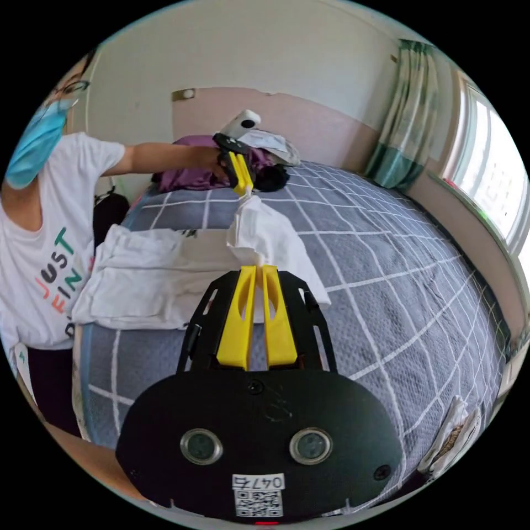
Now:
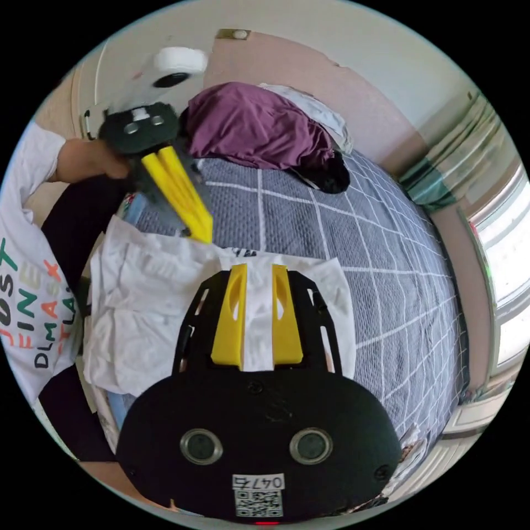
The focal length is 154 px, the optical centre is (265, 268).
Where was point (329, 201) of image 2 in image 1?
[268, 196]
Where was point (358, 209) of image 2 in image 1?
[300, 196]
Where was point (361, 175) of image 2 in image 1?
[313, 176]
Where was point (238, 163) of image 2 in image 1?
[194, 189]
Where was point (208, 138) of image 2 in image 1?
[171, 177]
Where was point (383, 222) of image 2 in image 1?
[335, 202]
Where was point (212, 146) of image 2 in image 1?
[174, 182]
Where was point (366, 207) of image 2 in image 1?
[312, 194]
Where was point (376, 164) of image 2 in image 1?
[335, 168]
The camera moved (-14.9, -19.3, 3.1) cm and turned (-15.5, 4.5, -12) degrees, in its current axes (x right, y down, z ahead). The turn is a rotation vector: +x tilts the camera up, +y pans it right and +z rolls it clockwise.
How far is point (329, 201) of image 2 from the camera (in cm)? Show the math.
Same point in image 1: (268, 196)
Lens distortion: too large to triangulate
Depth by eye ≈ 41.2 cm
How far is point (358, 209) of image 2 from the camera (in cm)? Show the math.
Same point in image 1: (300, 196)
Lens distortion: too large to triangulate
Depth by eye ≈ 45.9 cm
